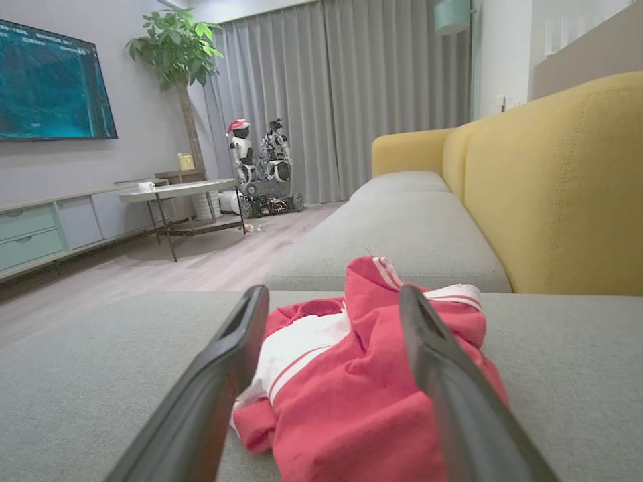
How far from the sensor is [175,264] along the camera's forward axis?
2142 mm

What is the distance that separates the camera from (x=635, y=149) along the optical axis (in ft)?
1.572

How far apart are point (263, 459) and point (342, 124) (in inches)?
150.61

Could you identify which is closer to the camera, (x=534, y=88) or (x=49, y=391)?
(x=49, y=391)

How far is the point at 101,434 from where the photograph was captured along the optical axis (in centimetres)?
28.9

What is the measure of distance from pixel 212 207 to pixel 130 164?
0.840 meters

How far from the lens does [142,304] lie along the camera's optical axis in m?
0.587

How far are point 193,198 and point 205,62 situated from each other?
1308mm

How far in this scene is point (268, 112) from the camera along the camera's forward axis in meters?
3.929

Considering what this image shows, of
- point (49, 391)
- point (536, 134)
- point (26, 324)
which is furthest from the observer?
point (26, 324)

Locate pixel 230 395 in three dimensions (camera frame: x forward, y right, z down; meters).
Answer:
(0.077, -0.022, 0.037)

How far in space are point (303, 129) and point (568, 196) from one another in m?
3.608

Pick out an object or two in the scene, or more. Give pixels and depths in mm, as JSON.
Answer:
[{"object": "garment", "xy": [355, 394], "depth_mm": 219}]

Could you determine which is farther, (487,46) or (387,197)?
(487,46)

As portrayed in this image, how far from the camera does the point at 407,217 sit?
1.045m

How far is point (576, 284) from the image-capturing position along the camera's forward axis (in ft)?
1.813

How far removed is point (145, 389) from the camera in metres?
0.340

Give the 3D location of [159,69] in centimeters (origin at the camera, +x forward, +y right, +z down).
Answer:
(330.3, -155.1, -164.0)
